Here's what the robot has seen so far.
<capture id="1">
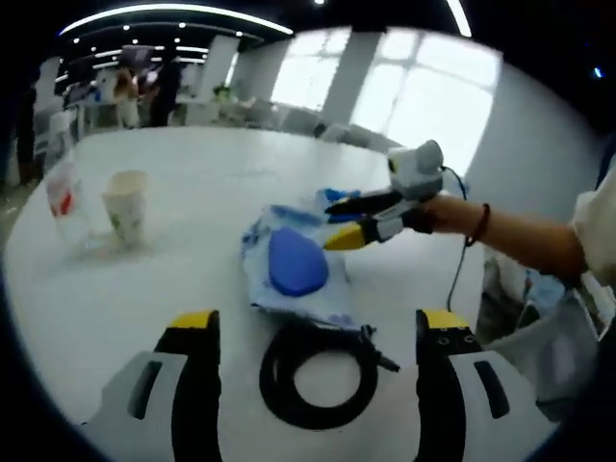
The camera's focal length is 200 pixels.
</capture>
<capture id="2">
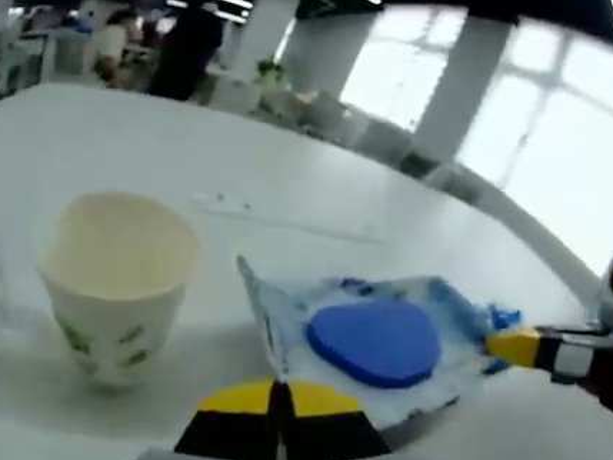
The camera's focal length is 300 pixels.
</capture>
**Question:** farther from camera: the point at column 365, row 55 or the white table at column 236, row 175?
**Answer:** The point at column 365, row 55

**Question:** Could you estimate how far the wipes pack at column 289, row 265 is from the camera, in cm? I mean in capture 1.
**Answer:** Approx. 21.9 centimeters

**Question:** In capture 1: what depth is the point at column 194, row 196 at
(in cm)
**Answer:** Approx. 31.0 centimeters

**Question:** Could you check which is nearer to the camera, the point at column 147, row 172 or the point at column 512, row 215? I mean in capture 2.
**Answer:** The point at column 147, row 172

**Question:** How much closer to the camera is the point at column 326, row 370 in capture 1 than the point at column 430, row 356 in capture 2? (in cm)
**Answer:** 3.9 centimeters

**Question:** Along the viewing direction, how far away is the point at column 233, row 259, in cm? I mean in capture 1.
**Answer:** Approx. 23.3 centimeters

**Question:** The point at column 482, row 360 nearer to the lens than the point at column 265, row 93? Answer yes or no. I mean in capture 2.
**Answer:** Yes

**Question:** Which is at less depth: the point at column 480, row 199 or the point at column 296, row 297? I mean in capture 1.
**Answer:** The point at column 296, row 297

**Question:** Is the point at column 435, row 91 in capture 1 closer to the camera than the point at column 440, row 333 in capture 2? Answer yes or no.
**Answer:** No

